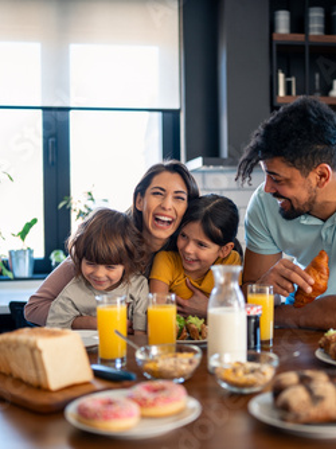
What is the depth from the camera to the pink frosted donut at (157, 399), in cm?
98.1
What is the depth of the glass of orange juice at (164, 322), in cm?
146.8
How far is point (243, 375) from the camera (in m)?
1.122
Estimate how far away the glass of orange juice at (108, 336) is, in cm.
139.0
